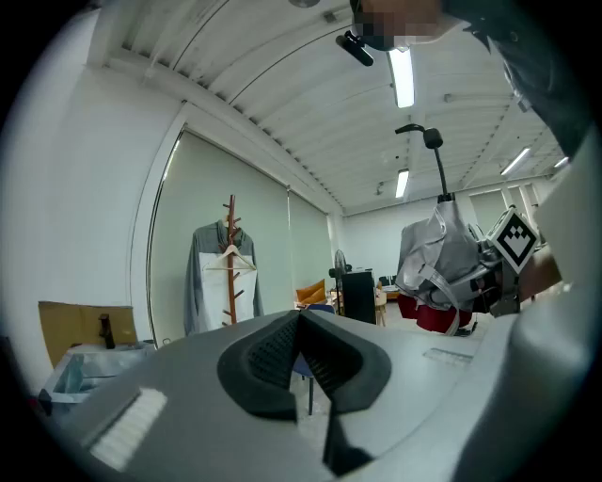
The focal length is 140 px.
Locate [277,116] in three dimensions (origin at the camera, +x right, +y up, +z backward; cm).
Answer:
(-27.5, 146.3, -136.6)

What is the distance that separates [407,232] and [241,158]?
1931mm

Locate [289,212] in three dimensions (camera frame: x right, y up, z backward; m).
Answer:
(-0.186, 0.458, -2.363)

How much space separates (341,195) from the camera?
3.559 meters

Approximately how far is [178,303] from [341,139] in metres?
2.647

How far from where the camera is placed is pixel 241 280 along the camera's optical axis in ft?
2.989

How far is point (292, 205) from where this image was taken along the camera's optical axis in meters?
2.479

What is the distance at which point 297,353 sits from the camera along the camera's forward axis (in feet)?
0.314

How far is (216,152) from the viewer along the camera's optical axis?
1.297m

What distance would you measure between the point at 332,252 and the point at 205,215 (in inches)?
123.71

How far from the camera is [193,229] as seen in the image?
1.031m

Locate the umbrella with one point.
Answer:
[441,265]

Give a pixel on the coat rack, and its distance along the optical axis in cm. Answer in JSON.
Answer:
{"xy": [230, 254], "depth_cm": 83.6}

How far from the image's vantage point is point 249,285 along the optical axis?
37.05 inches

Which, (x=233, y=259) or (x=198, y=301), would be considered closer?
(x=198, y=301)

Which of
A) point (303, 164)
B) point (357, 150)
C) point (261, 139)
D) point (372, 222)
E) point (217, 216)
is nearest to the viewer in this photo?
point (217, 216)

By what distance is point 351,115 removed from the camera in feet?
4.508

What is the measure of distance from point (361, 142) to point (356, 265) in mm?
3226

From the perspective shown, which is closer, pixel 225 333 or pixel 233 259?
pixel 225 333
